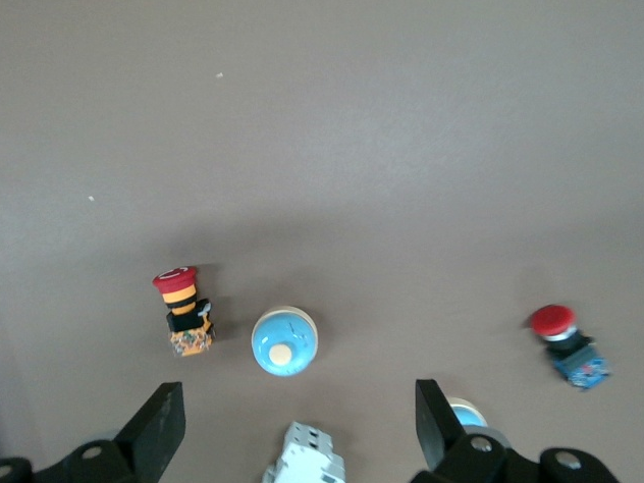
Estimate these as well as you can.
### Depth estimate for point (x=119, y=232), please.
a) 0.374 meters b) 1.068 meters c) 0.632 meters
a

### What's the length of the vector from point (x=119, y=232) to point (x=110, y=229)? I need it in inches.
0.4 inches

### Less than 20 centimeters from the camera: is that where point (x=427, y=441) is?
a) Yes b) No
a

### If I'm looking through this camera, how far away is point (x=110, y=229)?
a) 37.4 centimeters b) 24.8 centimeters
a

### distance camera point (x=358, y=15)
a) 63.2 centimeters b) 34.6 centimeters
b

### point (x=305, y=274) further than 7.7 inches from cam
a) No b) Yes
b

